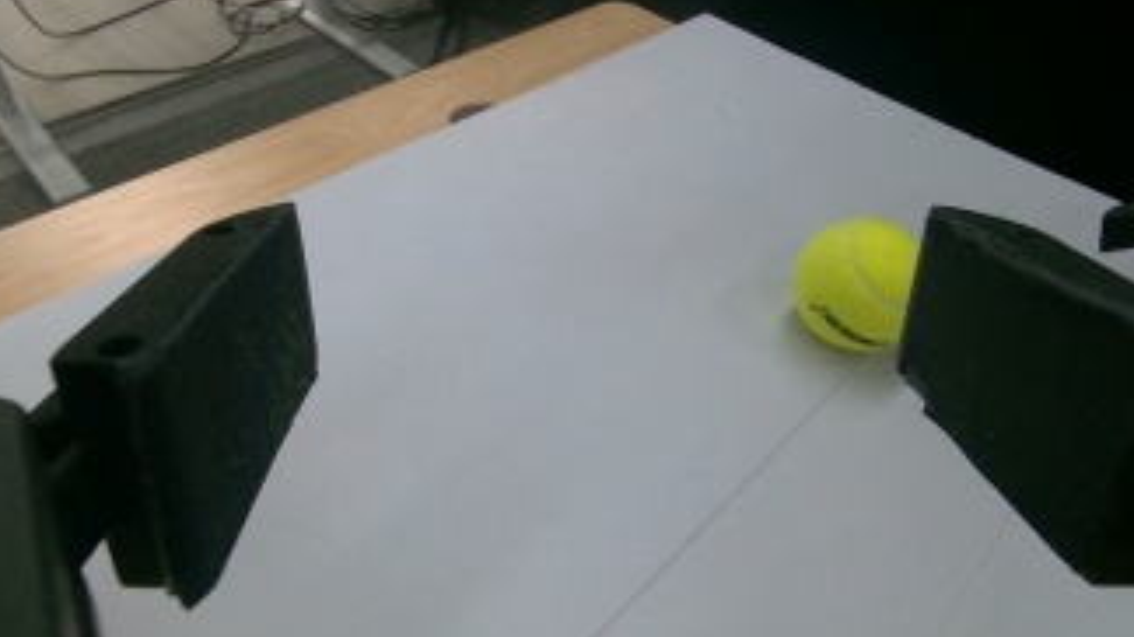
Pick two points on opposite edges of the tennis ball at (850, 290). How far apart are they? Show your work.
Actual size ~ 6.3 cm
Edge pixels: (840, 344), (865, 217)
Size in pixels = sqrt((865 - 840)**2 + (344 - 217)**2) = 129 px
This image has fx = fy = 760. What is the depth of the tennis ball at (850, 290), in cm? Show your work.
Distance = focal length * actual size / size in pixels = 760 * 6.3 / 129 = 37.1 cm
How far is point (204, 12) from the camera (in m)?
2.045
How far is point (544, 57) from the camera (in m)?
0.639
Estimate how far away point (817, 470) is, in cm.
34.2
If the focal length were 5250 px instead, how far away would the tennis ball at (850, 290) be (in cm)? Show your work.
Distance = focal length * actual size / size in pixels = 5250 * 6.3 / 129 = 256.4 cm
